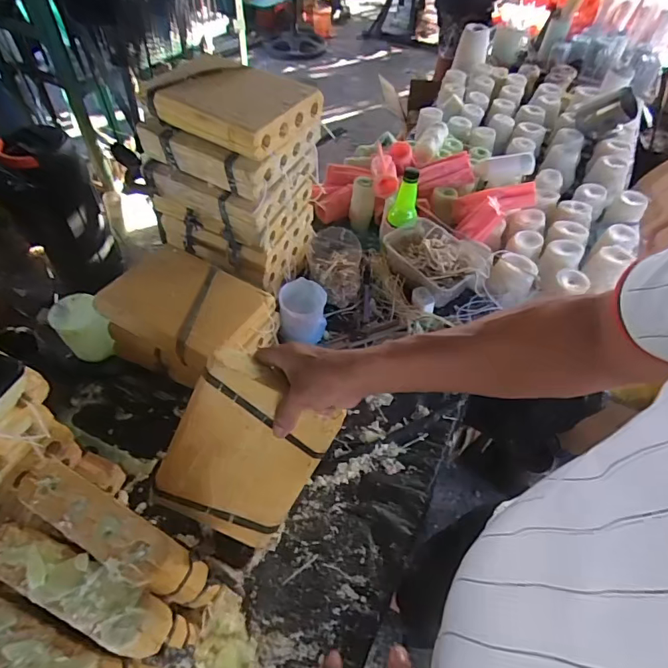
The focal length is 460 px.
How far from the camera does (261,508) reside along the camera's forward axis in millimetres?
559

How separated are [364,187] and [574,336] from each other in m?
0.693

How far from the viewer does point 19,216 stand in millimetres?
1593

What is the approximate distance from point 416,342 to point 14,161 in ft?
5.369

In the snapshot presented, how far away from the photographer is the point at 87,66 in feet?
6.844

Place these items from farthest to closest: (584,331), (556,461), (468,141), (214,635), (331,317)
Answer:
1. (556,461)
2. (468,141)
3. (331,317)
4. (214,635)
5. (584,331)

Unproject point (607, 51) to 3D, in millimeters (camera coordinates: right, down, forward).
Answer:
(916, -945, 1542)

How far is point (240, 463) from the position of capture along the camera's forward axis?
0.534 m

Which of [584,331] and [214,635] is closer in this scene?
[584,331]

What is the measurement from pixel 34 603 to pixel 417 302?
0.658 m

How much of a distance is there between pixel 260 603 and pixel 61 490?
0.281 m

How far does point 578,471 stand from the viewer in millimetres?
283

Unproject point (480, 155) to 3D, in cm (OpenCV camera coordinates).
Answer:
(35.1, -42.9, 110.5)

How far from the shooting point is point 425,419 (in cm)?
71.7

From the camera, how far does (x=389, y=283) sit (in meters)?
0.878

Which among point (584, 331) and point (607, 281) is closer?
point (584, 331)

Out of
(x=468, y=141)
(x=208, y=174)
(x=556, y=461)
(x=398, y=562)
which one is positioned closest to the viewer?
(x=398, y=562)

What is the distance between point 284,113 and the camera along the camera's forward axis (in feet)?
2.060

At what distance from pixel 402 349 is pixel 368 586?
1.048 feet

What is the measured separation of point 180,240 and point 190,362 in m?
0.280

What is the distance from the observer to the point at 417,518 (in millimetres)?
634

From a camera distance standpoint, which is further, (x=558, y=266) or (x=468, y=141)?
(x=468, y=141)

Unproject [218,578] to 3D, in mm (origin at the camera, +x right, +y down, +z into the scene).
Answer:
(-129, 273, 516)
